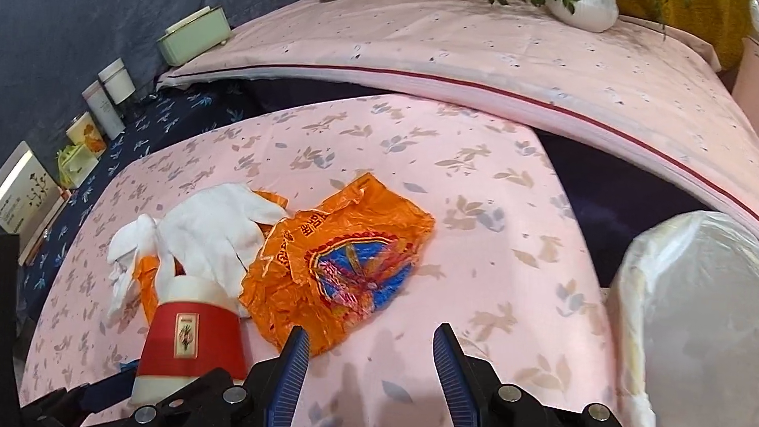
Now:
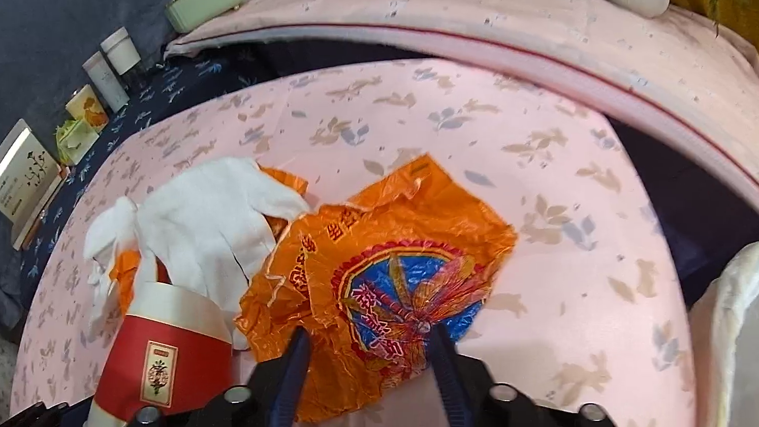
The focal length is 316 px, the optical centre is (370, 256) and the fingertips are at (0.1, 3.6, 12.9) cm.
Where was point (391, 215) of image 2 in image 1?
[345, 217]
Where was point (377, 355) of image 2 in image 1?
[338, 303]
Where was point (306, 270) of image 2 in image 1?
[287, 252]
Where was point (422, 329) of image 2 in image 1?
[370, 286]
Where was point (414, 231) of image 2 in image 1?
[362, 226]
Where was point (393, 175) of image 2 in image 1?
[345, 188]
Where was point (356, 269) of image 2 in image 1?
[322, 252]
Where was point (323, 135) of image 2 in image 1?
[300, 161]
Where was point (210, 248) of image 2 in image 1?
[218, 248]
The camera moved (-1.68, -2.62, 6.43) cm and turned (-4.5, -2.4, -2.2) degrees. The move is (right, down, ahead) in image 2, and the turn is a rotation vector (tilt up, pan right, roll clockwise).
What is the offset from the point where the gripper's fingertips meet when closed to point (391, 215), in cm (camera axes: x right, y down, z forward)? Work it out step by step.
Match in image 1: (345, 217)
Lens distortion: small
Corrected for the turn = (345, 217) rotated by (4.5, 2.4, 2.2) degrees = (360, 191)
Disparity in x = 360 − 391 = -31 px
Pixels from centre = 360 − 370 = -10 px
Depth = (focal length × move right − pixels from centre × move ahead) ÷ disparity = (316 × (-1.68) − (-10) × 6.43) ÷ (-31) = (-530.88 − (-64.3)) ÷ (-31) = -466.58 ÷ (-31) = 15.1 cm
Right of the camera = (x − centre x) × depth ÷ focal length = (391 − 370) × 15.1 ÷ 316 = 1.0 cm
Down from the camera = (y − centre y) × depth ÷ focal length = (215 − 256) × 15.1 ÷ 316 = -2.0 cm
Offset = (right, down, depth) − fingertips = (1.0, -2.0, 15.1) − (0.1, 3.6, 12.9) = (0.9, -5.6, 2.2) cm
If I closed now, would that point be between the fingertips? no
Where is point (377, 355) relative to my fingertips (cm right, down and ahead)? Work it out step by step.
Match in image 1: (338, 303)
Lens distortion: small
Corrected for the turn = (338, 303) rotated by (4.5, 2.4, 2.2) degrees = (350, 277)
Disparity in y = 277 − 355 = -78 px
Pixels from centre = 277 − 256 = 21 px
Depth = (focal length × move down − pixels from centre × move ahead) ÷ disparity = (316 × (-2.62) − 21 × 6.43) ÷ (-78) = (-827.92 − 135.03) ÷ (-78) = -962.95 ÷ (-78) = 12.3 cm
Right of the camera = (x − centre x) × depth ÷ focal length = (377 − 370) × 12.3 ÷ 316 = 0.3 cm
Down from the camera = (y − centre y) × depth ÷ focal length = (355 − 256) × 12.3 ÷ 316 = 3.9 cm
Offset = (right, down, depth) − fingertips = (0.3, 3.9, 12.3) − (0.1, 3.6, 12.9) = (0.2, 0.3, -0.6) cm
If I closed now, would that point be between the fingertips? yes
